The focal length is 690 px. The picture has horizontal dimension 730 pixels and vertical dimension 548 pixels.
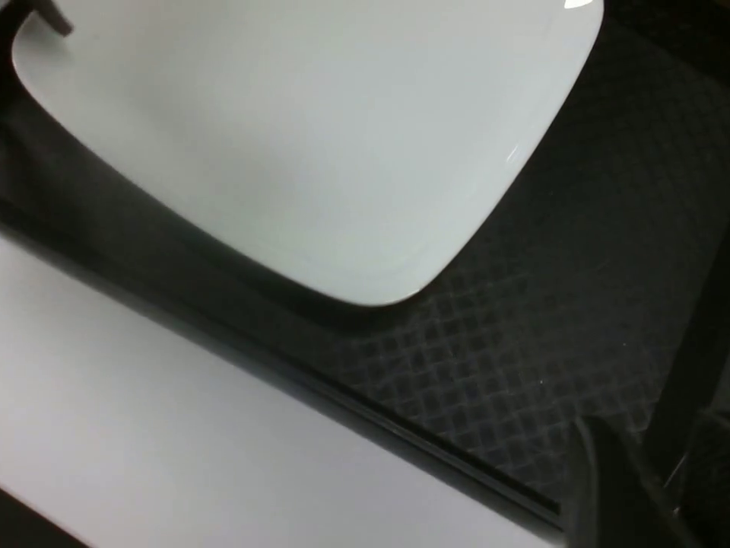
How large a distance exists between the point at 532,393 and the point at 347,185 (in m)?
0.138

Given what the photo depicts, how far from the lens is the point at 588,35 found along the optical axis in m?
0.374

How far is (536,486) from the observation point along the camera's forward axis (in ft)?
1.011

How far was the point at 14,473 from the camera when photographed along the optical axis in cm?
30.0

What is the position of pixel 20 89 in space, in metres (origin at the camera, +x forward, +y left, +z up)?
(0.355, 0.170, 0.091)

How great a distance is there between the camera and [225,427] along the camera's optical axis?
1.019 ft

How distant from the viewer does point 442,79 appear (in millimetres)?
373

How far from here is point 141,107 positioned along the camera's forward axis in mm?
356

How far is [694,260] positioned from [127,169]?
0.290 m

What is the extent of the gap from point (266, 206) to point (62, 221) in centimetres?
9.4

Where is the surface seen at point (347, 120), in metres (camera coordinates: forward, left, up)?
(0.362, 0.009, 0.080)

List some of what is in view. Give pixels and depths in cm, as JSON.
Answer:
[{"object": "plate", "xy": [300, 138], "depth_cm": 35.8}]

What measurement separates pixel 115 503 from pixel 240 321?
0.093m

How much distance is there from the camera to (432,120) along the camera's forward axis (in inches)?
14.37

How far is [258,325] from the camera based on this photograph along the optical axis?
1.067ft
